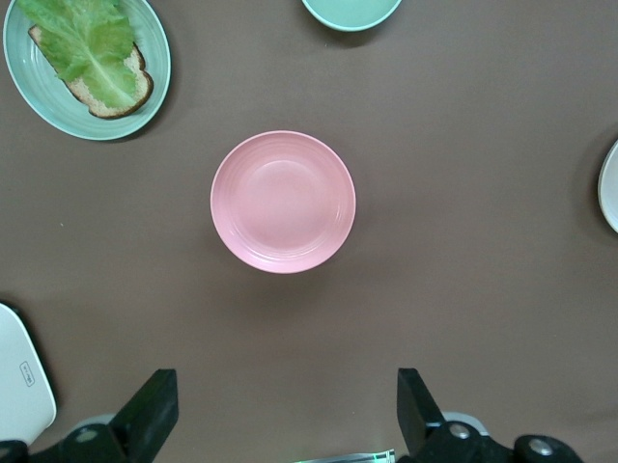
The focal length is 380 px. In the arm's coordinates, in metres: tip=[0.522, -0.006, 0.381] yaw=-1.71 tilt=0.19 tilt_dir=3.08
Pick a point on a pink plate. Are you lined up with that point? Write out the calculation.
Pink plate: pixel (282, 195)
Where the gripper would land: (300, 205)
Error right in the picture ≈ -0.024 m
Error up in the picture ≈ 0.016 m
Picture right, in the arm's axes = (cos(yaw), sin(yaw)) = (cos(-1.71), sin(-1.71)) = (-0.139, -0.990)
Picture up, in the arm's axes = (-sin(yaw), cos(yaw)) = (0.990, -0.139)
Move = error right · picture right + error up · picture up = -0.024 · (-0.139, -0.990) + 0.016 · (0.990, -0.139) = (0.019, 0.022) m
New position = tip + move = (0.522, -0.006) + (0.019, 0.022) = (0.541, 0.016) m
Length of the move = √(0.019² + 0.022²) = 0.029 m
Lined up (within 0.02 m)? 0.029 ≥ 0.02, so no
